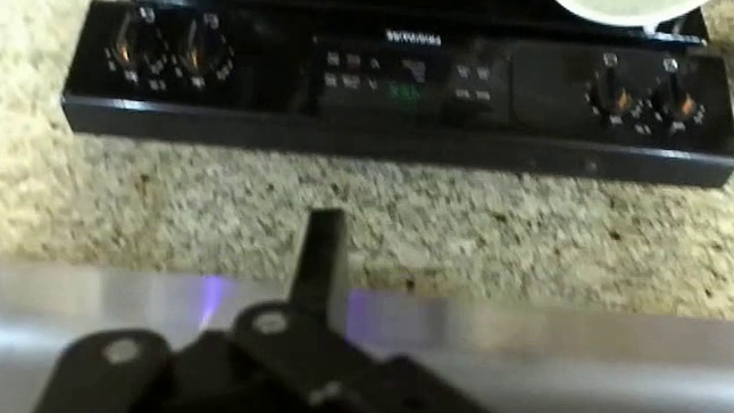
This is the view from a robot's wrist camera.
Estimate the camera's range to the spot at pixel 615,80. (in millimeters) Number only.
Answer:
934
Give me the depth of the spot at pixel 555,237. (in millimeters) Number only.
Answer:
873
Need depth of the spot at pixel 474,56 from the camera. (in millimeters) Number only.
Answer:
947
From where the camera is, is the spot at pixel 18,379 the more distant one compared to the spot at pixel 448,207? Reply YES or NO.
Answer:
NO
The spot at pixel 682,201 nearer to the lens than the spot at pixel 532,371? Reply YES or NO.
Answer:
NO
